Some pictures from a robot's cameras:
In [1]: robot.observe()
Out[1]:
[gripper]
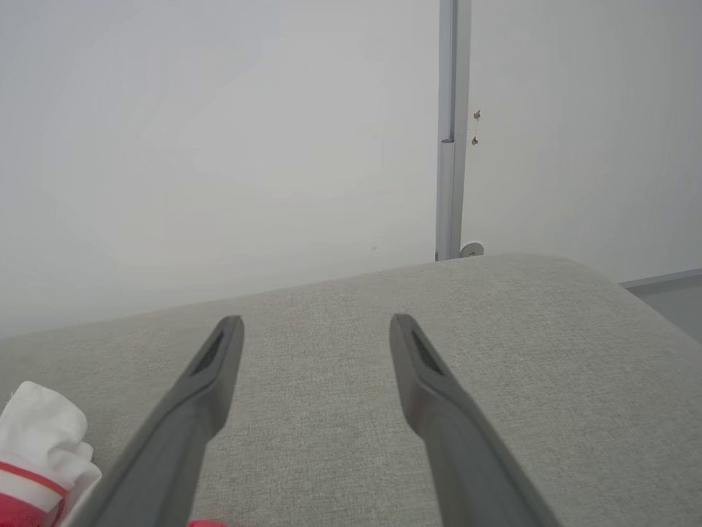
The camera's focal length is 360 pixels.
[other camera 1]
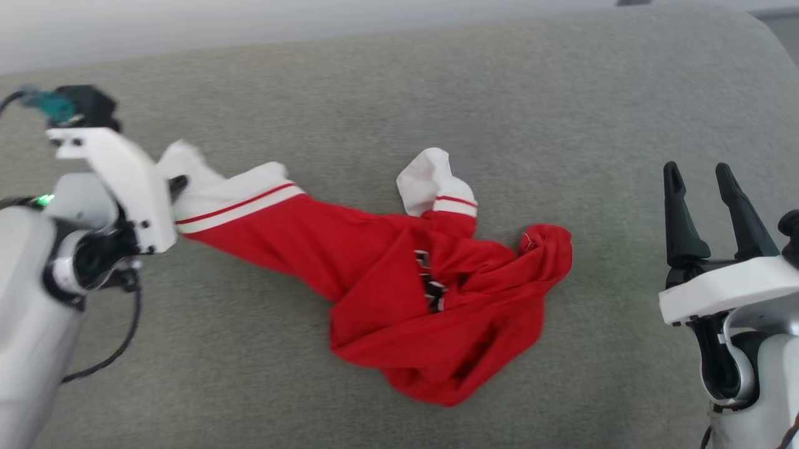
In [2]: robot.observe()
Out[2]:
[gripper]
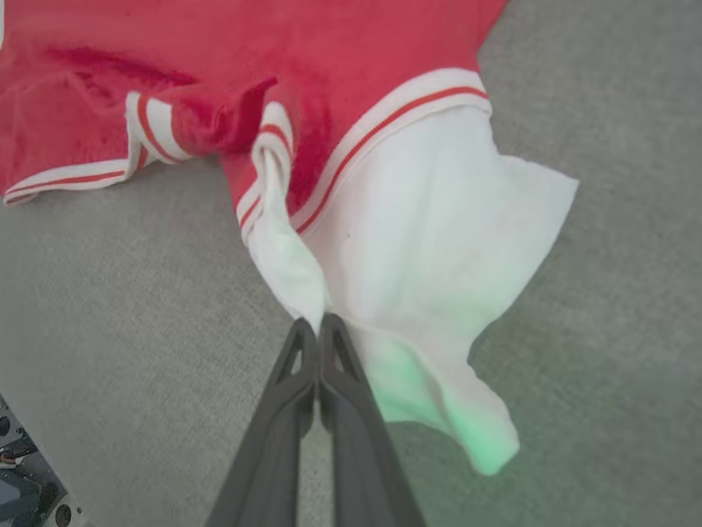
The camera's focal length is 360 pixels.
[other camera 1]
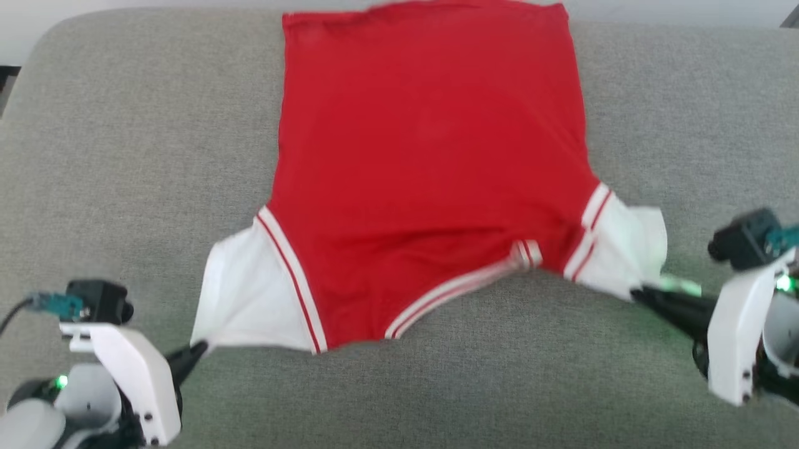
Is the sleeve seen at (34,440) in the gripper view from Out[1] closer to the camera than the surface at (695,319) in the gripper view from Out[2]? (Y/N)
N
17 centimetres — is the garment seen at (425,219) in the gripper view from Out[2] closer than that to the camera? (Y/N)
Y
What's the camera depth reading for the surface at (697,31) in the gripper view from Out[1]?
62.0 centimetres
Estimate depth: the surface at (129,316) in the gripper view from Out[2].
17.6 centimetres
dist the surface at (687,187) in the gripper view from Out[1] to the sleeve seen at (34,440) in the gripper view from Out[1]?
104.7 centimetres
